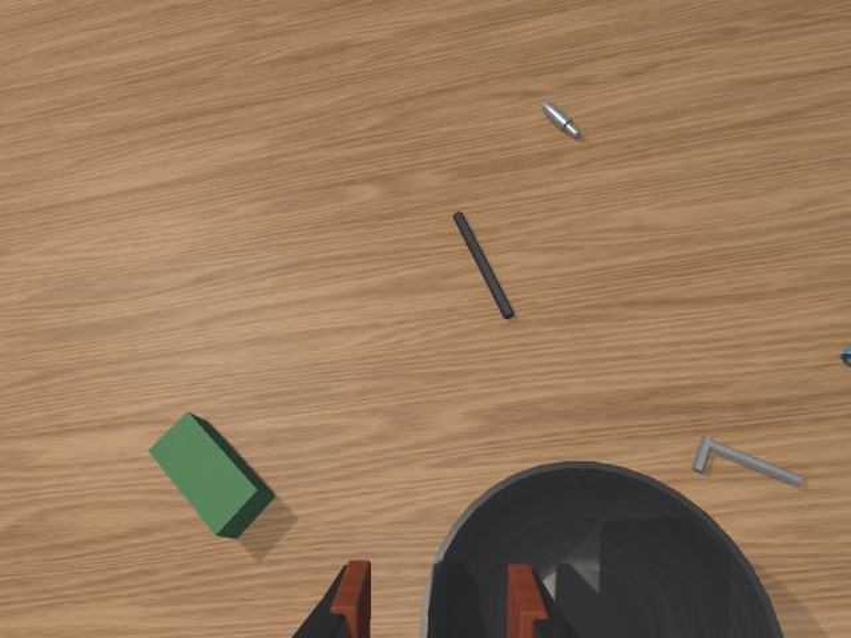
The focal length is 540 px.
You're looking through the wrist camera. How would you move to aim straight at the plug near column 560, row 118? Move 8.0 cm to the right and 20.7 cm up to align with the plug near column 560, row 118.
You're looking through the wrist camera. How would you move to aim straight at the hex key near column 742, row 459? Move 14.2 cm to the right and 0.7 cm up to align with the hex key near column 742, row 459.
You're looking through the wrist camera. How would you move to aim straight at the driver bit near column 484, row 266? Move 2.6 cm to the right and 10.5 cm up to align with the driver bit near column 484, row 266.
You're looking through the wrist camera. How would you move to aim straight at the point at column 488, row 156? Move 3.3 cm to the right and 18.5 cm up to align with the point at column 488, row 156.
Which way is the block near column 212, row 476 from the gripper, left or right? Should be left.
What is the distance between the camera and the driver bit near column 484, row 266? About 32.9 cm from the camera.
